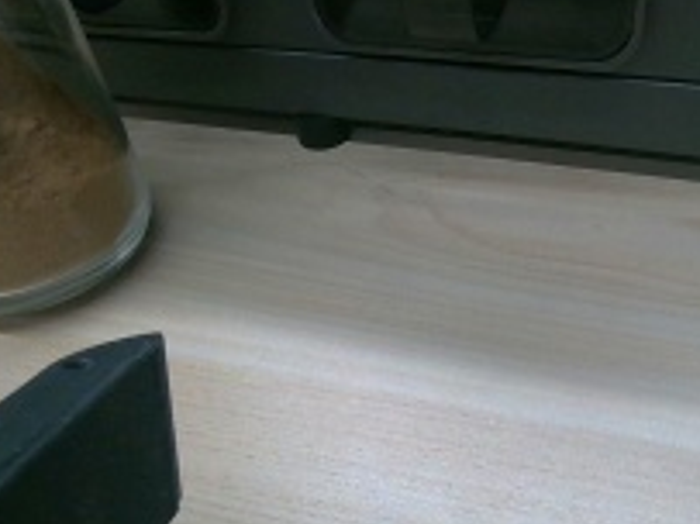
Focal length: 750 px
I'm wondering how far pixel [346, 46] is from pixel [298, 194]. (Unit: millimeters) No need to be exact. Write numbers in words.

forty-seven millimetres

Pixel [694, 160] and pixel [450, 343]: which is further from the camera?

pixel [694, 160]

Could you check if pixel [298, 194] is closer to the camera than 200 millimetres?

no

